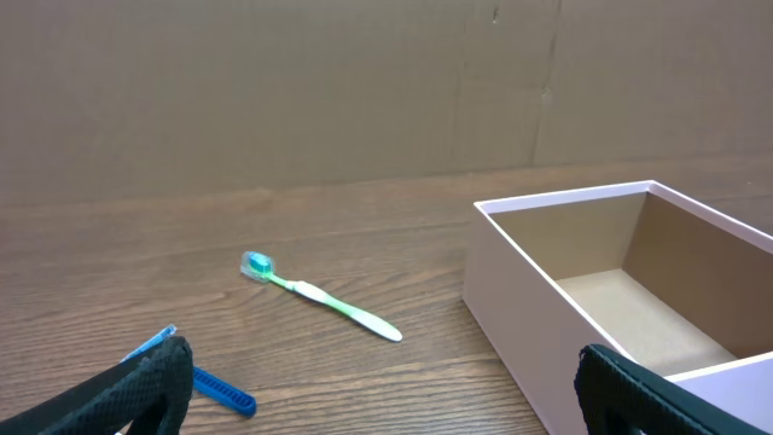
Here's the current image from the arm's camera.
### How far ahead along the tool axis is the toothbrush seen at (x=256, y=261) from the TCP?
263 millimeters.

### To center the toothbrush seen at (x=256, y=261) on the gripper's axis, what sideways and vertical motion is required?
132 millimeters to the left and 139 millimeters down.

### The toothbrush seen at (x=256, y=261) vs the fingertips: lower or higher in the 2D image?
Higher.

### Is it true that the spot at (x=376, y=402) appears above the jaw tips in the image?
No.

